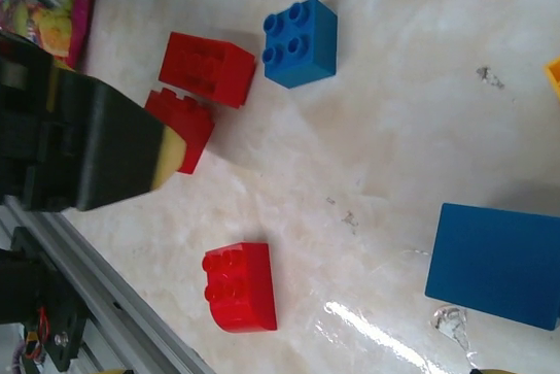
<question>If this photo were mirrored by mistake, on which side of the rounded red lego at pixel <242, 286> would the blue lego at pixel <502, 265> appear, left or right?
Options: left | right</question>
<answer>left</answer>
<question>After img = np.fliplr(img), which side of the rounded red lego at pixel <242, 286> is the blue lego at pixel <502, 265> on, right or left?
Options: left | right</question>
<answer>left</answer>
<question>Suppose both were swapped for identical balls at the same spots. Which ball would appear tinier, the blue lego at pixel <502, 265> or the rounded red lego at pixel <242, 286>?
Options: the rounded red lego | the blue lego</question>
<answer>the rounded red lego</answer>
